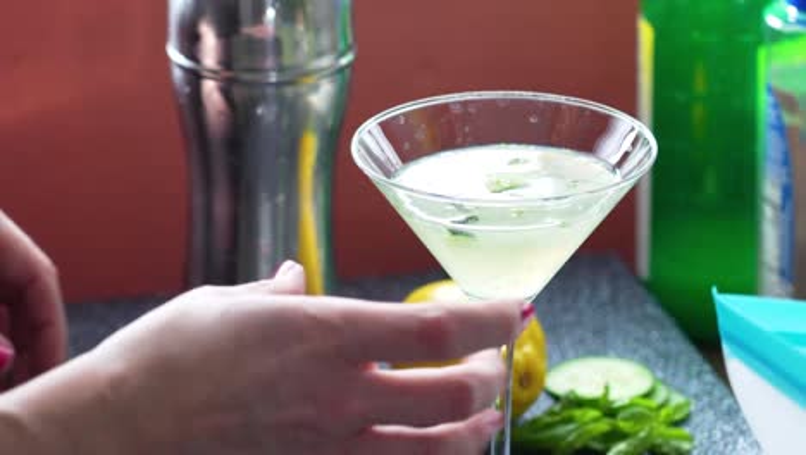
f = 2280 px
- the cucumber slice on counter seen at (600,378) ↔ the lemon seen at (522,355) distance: 0.070 m
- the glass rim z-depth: 0.874 m
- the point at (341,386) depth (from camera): 0.724 m
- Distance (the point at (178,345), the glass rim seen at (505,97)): 0.199 m
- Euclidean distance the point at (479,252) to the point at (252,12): 0.185 m
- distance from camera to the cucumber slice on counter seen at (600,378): 1.021 m
